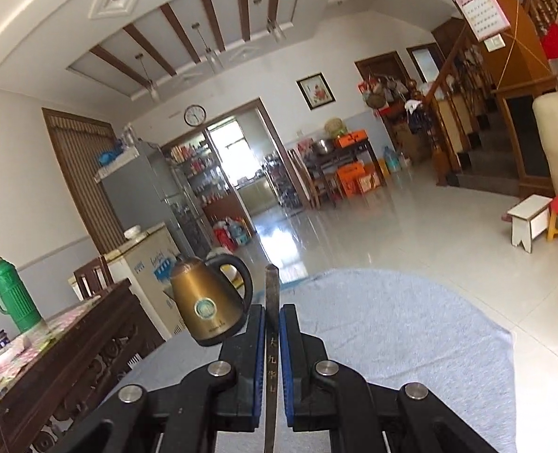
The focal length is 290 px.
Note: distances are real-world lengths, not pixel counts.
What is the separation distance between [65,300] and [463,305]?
92.01 inches

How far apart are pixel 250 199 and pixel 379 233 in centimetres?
303.5

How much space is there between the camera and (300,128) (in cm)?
465.1

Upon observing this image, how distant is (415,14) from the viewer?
392.9cm

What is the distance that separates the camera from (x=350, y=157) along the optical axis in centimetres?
425.0

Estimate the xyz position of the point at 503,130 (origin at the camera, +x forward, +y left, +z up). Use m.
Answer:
(2.069, -2.194, 0.952)

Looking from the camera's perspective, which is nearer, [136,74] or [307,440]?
[307,440]

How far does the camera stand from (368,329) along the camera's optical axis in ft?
1.599

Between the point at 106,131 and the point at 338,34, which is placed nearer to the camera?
the point at 106,131

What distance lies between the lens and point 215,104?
446.5cm

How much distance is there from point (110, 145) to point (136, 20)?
6.452 ft

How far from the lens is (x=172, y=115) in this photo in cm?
441.4

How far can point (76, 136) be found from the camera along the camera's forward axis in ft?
8.614

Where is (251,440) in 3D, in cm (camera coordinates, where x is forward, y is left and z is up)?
(34.0, 3.8, -31.7)

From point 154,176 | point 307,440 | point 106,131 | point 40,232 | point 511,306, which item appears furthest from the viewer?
point 106,131

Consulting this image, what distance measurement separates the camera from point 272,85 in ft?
14.662

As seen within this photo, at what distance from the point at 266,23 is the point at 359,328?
4.197 metres

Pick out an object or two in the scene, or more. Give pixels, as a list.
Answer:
- white stool [529, 224]
